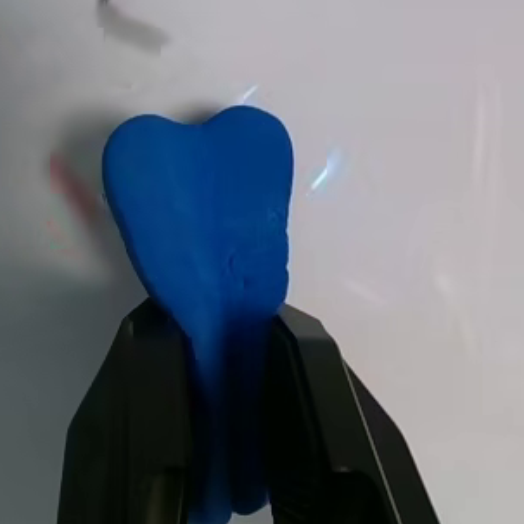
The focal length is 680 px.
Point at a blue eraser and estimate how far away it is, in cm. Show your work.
Position in the image: (199, 191)
Endpoints: (194, 125), (230, 514)
Span in the image = sqrt((230 - 194)**2 + (514 - 125)**2) = 391 px
Real span ~ 7.0 cm
Distance from the camera = focal length * real span / span in the image = 680 * 7.0 / 391 = 12.2 cm
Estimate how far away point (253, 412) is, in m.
0.12
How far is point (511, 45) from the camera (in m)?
0.15
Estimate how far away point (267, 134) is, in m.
0.12
